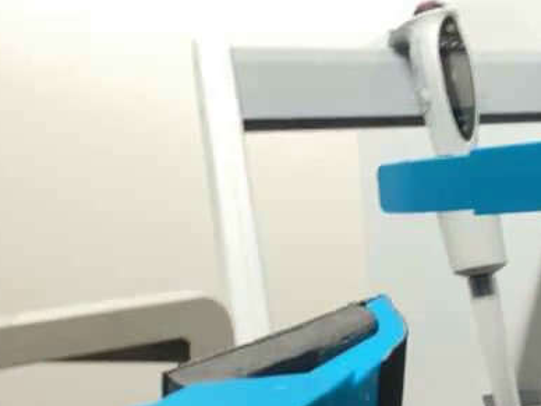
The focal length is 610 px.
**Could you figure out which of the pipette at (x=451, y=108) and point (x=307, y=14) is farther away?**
Point (x=307, y=14)

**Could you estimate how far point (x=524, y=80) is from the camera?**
Roughly 41.8 centimetres

